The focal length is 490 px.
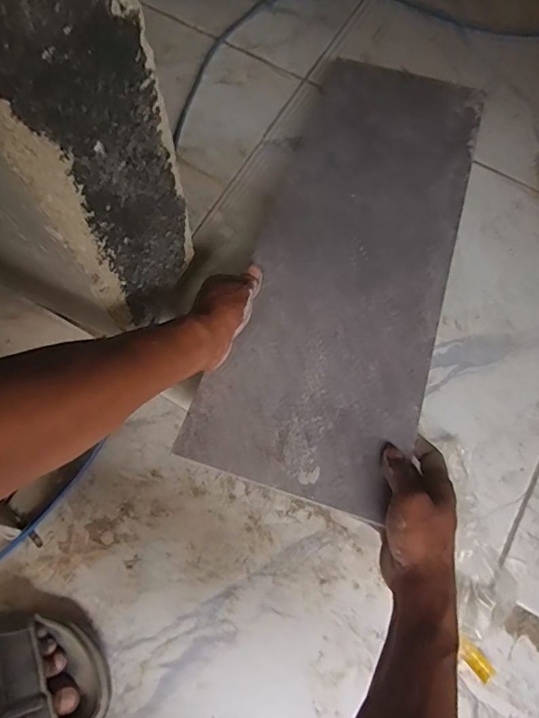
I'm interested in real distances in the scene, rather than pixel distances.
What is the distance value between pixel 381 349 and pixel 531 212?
0.353 metres

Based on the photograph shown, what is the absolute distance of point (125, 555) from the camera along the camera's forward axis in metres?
0.531

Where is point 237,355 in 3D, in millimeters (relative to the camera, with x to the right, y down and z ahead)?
(-32, -3, 484)

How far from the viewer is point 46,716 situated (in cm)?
45.2

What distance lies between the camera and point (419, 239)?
0.555 meters

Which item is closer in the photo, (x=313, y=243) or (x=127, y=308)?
(x=127, y=308)

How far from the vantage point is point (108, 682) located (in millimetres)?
473

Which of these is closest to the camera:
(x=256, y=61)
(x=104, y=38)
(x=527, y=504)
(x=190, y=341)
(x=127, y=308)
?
(x=104, y=38)

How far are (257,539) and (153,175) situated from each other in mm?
386

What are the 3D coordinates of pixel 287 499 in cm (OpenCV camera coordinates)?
(2.0, 15.9, 55.2)

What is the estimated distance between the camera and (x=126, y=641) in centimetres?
50.2

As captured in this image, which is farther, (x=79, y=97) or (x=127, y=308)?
(x=127, y=308)

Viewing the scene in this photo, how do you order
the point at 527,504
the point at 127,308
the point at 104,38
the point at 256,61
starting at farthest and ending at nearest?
1. the point at 256,61
2. the point at 527,504
3. the point at 127,308
4. the point at 104,38

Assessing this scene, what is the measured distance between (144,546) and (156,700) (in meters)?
0.146

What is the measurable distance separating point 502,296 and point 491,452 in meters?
0.203

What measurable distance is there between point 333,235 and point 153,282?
21.2 cm

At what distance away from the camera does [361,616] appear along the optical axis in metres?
0.515

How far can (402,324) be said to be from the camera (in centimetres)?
50.5

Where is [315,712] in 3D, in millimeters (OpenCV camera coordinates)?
(45, 350, 485)

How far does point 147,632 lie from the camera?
1.662 feet

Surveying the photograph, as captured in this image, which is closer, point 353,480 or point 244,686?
point 353,480

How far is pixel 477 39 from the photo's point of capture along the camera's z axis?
0.752m
